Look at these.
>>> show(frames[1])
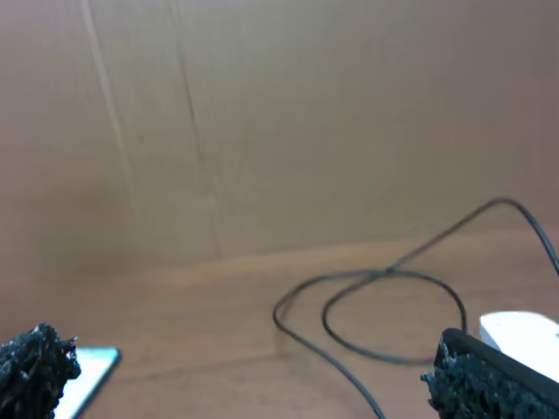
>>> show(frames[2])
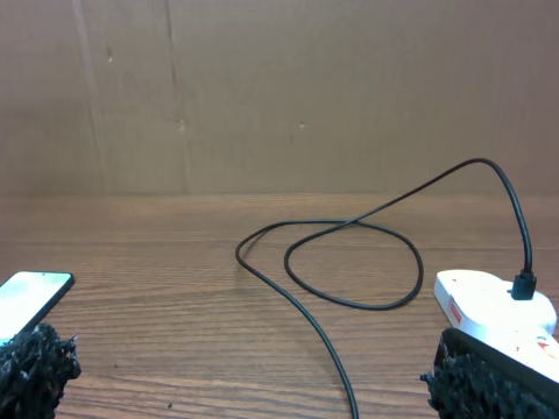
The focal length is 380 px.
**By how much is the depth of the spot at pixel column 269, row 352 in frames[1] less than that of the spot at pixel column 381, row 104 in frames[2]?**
15.8 centimetres

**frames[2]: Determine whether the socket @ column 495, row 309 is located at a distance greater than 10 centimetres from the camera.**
Yes

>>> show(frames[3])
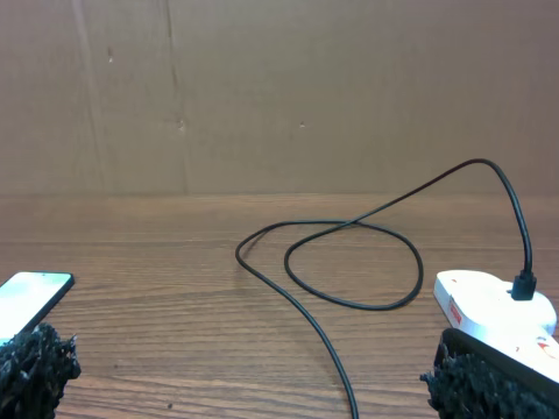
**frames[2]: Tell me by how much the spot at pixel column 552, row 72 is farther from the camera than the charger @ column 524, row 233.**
25.1 centimetres

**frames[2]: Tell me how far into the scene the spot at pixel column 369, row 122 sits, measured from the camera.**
58.7 centimetres

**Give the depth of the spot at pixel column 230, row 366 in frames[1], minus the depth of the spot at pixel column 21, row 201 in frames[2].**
-21.9 centimetres

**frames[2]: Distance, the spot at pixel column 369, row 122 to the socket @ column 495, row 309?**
35.8 centimetres

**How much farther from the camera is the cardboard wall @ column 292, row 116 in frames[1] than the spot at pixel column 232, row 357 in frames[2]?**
26.4 centimetres

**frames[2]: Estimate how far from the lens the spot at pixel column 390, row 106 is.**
57.7 centimetres

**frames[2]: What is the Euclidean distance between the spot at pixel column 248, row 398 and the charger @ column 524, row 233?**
24.7 centimetres

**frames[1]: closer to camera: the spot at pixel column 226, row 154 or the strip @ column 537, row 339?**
The strip @ column 537, row 339

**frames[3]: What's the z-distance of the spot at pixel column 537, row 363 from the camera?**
28.5 centimetres

